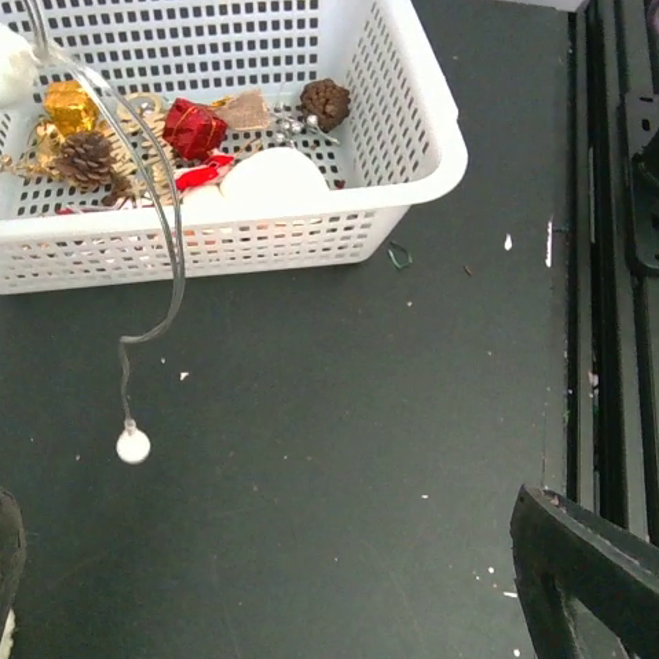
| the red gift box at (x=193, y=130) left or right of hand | Left. |
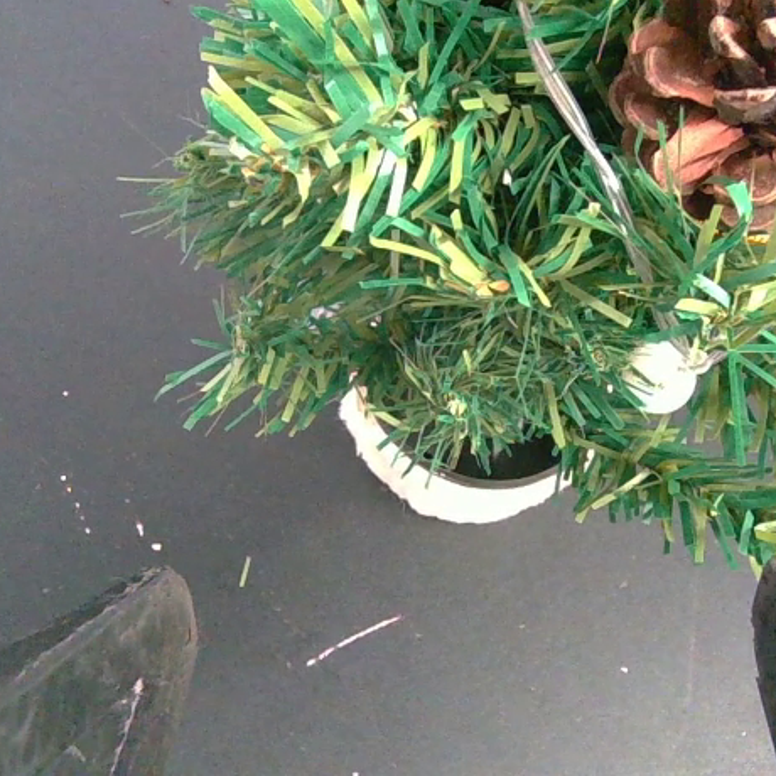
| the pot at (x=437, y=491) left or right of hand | Left. |
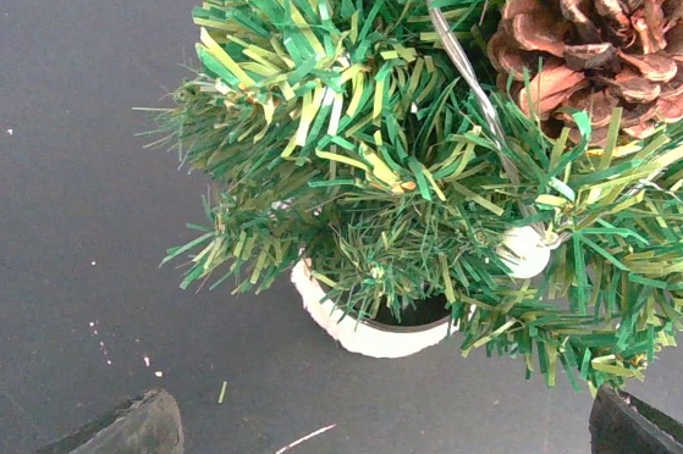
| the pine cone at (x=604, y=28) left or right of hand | Right. |
